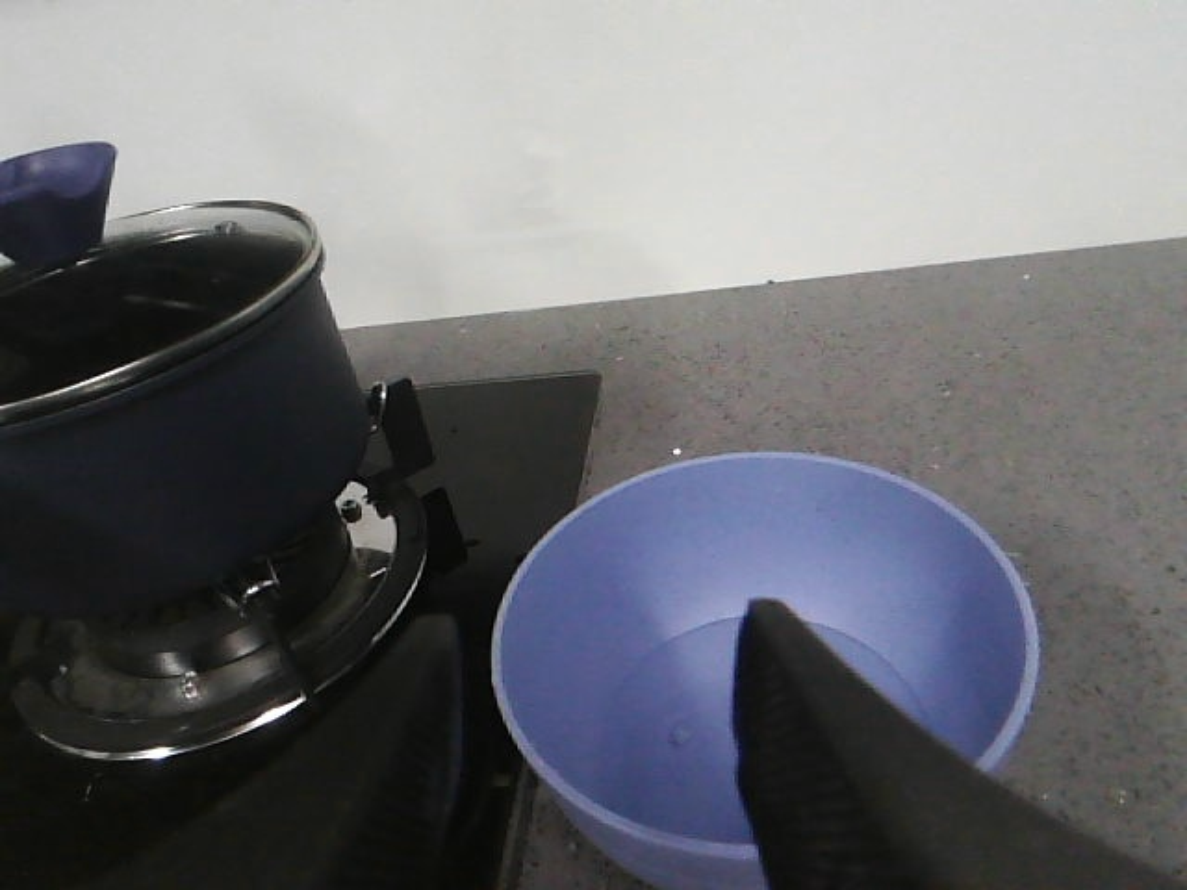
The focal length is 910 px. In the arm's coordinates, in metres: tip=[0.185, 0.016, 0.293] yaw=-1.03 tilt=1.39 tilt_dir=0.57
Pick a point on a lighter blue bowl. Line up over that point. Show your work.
Lighter blue bowl: pixel (616, 629)
Where the gripper would land: below the image
Offset right in the image ~ -0.020 m
Offset up in the image ~ 0.158 m
Image right, in the arm's axes = (cos(yaw), sin(yaw)) = (cos(-1.03), sin(-1.03)) = (0.515, -0.857)
Image up, in the arm's axes = (-sin(yaw), cos(yaw)) = (0.857, 0.515)
Move = offset right * image right + offset up * image up = -0.020 * (0.515, -0.857) + 0.158 * (0.857, 0.515) = (0.125, 0.099) m
Goal = tip + move = (0.185, 0.016) + (0.125, 0.099) = (0.310, 0.115) m
Length of the move = sqrt(0.125**2 + 0.099**2) = 0.159 m
Lined up already (within 0.02 m)? 0.159 >= 0.02, so no
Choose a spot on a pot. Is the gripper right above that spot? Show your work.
Pot: pixel (182, 403)
Where the gripper would land: below the image
Offset right in the image ~ -0.138 m
Offset up in the image ~ 0.170 m
Image right, in the arm's axes = (cos(yaw), sin(yaw)) = (cos(-1.03), sin(-1.03)) = (0.515, -0.857)
Image up, in the arm's axes = (-sin(yaw), cos(yaw)) = (0.857, 0.515)
Move = offset right * image right + offset up * image up = -0.138 * (0.515, -0.857) + 0.170 * (0.857, 0.515) = (0.075, 0.206) m
Goal = tip + move = (0.185, 0.016) + (0.075, 0.206) = (0.260, 0.222) m
Length of the move = sqrt(0.075**2 + 0.206**2) = 0.219 m
Lined up (within 0.02 m)? 0.219 >= 0.02, so no
